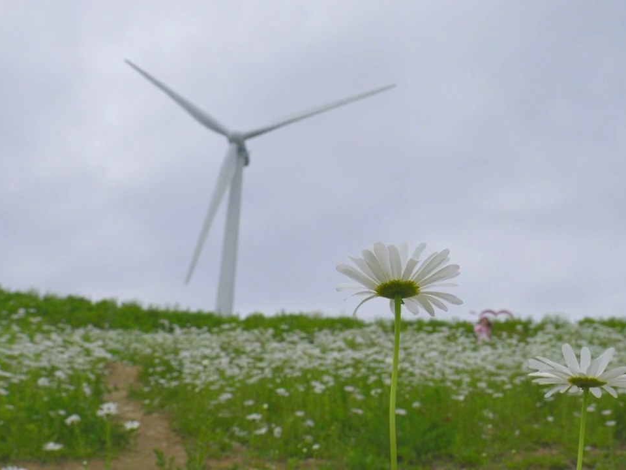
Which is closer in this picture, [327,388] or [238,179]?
[327,388]

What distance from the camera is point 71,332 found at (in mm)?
12566

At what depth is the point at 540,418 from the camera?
278 inches

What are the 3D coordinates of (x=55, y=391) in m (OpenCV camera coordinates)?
(-2.78, 1.69, 7.50)

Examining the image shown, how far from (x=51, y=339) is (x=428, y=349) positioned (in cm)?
601

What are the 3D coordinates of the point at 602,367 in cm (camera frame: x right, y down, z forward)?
(65, 29, 155)

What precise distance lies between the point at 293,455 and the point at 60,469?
6.30ft

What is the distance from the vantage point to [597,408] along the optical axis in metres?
6.99

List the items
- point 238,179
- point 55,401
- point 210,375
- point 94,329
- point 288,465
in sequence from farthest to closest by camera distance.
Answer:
point 238,179 > point 94,329 > point 210,375 > point 55,401 > point 288,465

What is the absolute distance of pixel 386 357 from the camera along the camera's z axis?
32.7ft

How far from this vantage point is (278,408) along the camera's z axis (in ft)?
23.7

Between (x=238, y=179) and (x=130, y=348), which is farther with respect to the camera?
(x=238, y=179)

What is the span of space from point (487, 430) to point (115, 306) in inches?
419

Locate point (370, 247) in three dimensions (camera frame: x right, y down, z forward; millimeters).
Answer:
(122, 26, 1468)

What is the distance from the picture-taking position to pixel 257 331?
12.4 meters

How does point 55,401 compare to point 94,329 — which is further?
point 94,329

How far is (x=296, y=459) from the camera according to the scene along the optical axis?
5515mm

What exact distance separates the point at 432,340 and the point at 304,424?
20.2 feet

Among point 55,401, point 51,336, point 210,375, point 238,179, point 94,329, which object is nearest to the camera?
point 55,401

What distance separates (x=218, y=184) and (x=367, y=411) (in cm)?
1270

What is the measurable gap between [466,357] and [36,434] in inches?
239

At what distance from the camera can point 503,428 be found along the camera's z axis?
6.64 metres

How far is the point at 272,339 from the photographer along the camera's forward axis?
12.6 meters
